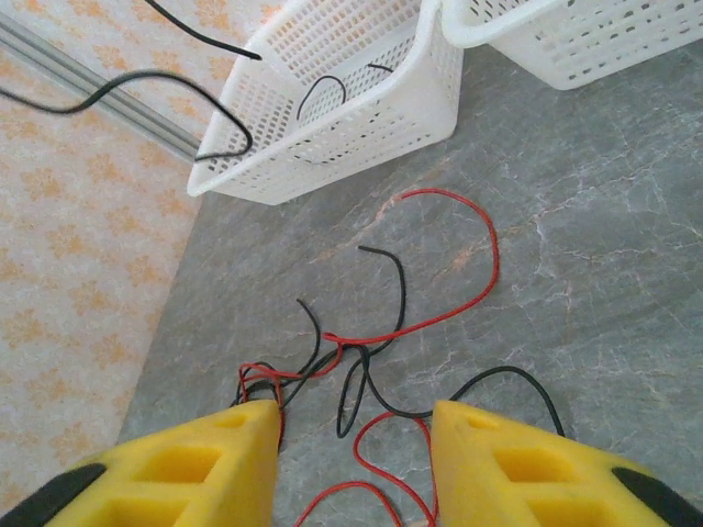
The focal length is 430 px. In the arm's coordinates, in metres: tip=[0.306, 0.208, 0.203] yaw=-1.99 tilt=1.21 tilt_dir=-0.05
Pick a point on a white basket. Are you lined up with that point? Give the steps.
White basket: pixel (397, 112)
Going straight down, the gripper lands at: (622, 492)
Gap right in the picture: about -0.056 m
Gap up in the picture: about 0.261 m
Picture right, in the arm's axes = (cos(yaw), sin(yaw)) = (cos(-1.99), sin(-1.99)) = (-0.407, -0.913)
Picture up, in the arm's axes = (-sin(yaw), cos(yaw)) = (0.913, -0.407)
Move = gap right * picture right + gap up * picture up = -0.056 * (-0.407, -0.913) + 0.261 * (0.913, -0.407) = (0.261, -0.055) m
Target = tip + move = (0.306, 0.208) + (0.261, -0.055) = (0.567, 0.153) m
Distance to move = sqrt(0.261^2 + (-0.055)^2) = 0.267 m
Lined up (within 0.02 m)? 0.267 >= 0.02, so no
